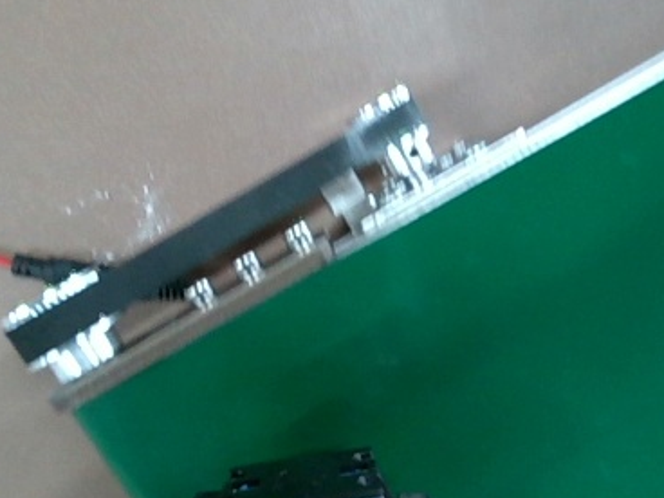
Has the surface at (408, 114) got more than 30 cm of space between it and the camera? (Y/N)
N

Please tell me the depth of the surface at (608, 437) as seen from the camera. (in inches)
7.0 in

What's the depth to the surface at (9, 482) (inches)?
9.6 in

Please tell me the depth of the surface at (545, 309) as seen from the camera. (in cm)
17.3 cm

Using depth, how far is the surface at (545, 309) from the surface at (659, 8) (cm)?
12.9 cm

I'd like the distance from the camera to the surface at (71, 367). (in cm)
17.6 cm

